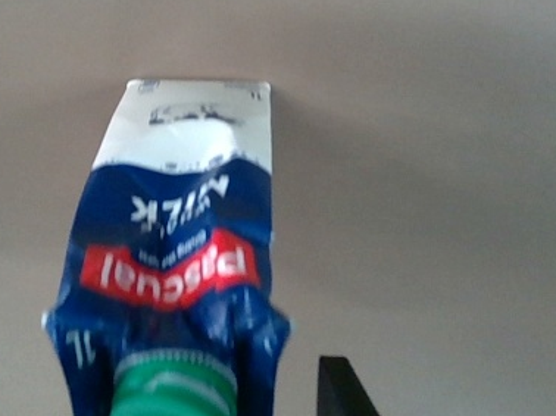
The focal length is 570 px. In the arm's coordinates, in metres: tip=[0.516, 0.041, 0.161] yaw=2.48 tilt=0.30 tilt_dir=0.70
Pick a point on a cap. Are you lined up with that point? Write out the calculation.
Cap: at (177, 412)
Where the gripper would land: (156, 369)
Gap right in the picture ≈ 0.009 m
Gap up in the picture ≈ 0.018 m (measured parallel to the ground, though from here the point appears below the landing spot)
Picture right, in the arm's axes = (cos(yaw), sin(yaw)) = (cos(2.48), sin(2.48)) = (-0.789, 0.614)
Picture up, in the arm's axes = (-sin(yaw), cos(yaw)) = (-0.614, -0.789)
Move = gap right × picture right + gap up × picture up = 0.009 × (-0.789, 0.614) + 0.018 × (-0.614, -0.789) = (-0.018, -0.009) m
Target = tip + move = (0.516, 0.041) + (-0.018, -0.009) = (0.498, 0.032) m
Distance to move = √((-0.018)² + (-0.009)²) = 0.02012 m
Lined up (within 0.02 m)? 0.02012 ≥ 0.02, so no
